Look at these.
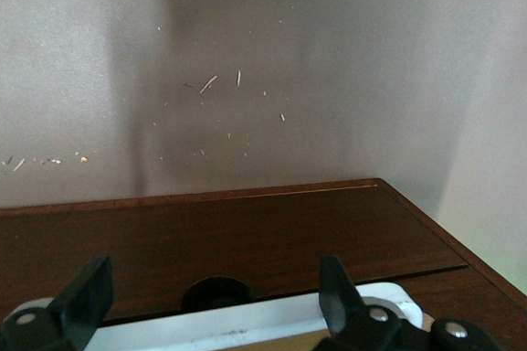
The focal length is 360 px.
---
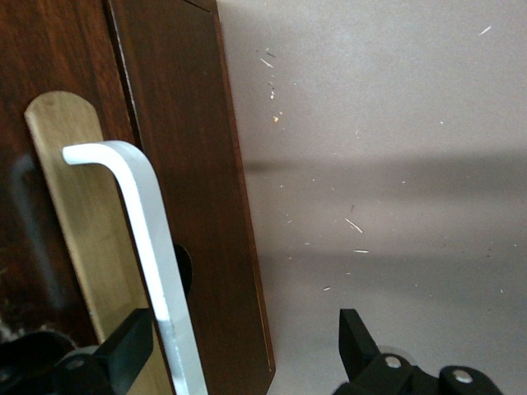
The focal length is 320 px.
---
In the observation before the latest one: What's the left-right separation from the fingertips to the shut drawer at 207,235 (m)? 0.010 meters to the left
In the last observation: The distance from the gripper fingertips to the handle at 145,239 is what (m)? Approximately 0.074 meters
